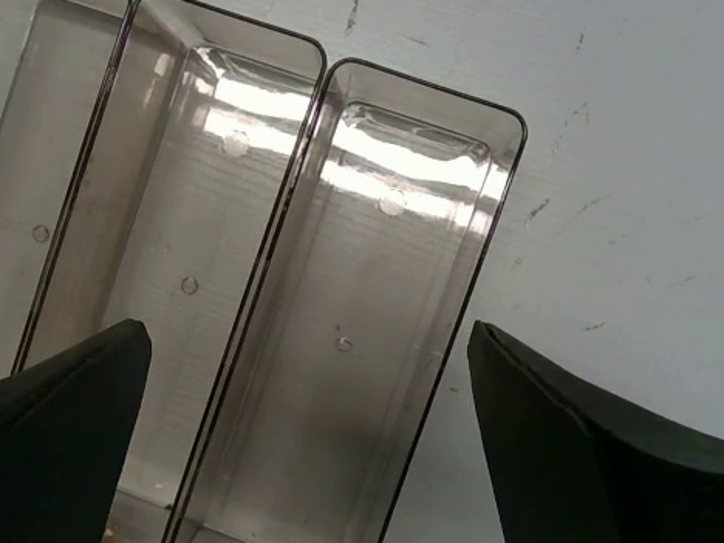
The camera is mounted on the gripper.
* **depth to the spot at (136, 384):** 14.3 centimetres
* **depth to the spot at (124, 498):** 29.0 centimetres
* **depth to the spot at (338, 402):** 29.0 centimetres
* **depth to the spot at (642, 101):** 28.1 centimetres
* **depth to the spot at (520, 259):** 28.6 centimetres
* **depth to the spot at (636, 317):** 28.5 centimetres
* **camera-to-spot at (237, 17) distance:** 22.2 centimetres
